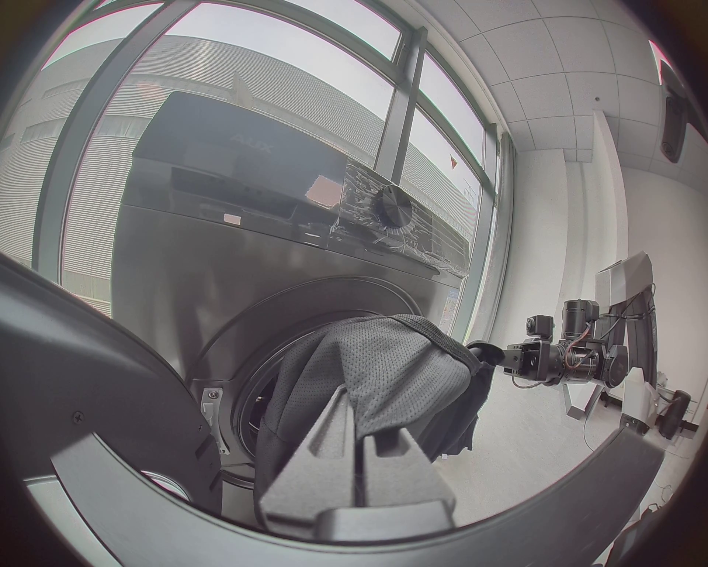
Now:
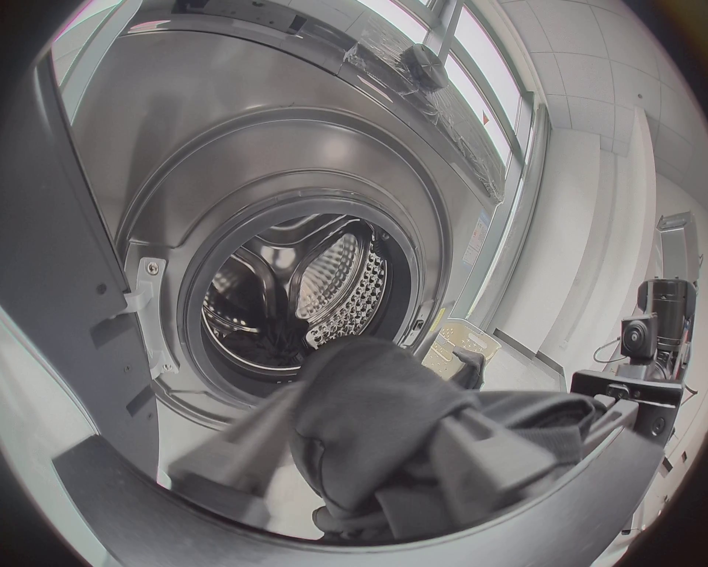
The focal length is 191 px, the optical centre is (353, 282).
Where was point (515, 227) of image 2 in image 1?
[495, 256]
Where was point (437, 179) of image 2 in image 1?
[408, 290]
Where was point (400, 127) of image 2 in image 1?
[375, 268]
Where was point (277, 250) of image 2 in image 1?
hidden
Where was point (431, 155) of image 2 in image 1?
[401, 276]
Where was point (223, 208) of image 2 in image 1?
[260, 355]
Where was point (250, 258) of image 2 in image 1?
hidden
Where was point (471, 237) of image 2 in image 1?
[442, 314]
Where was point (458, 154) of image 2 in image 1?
[423, 264]
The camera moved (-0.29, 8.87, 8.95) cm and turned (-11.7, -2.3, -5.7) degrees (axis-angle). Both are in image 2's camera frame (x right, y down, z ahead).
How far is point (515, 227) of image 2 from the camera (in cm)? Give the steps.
Same point in image 1: (495, 256)
Lens distortion: too large to triangulate
Depth by eye ≈ 154.8 cm
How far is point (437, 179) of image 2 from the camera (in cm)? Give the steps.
Same point in image 1: (408, 290)
Lens distortion: too large to triangulate
Depth by eye ≈ 20.9 cm
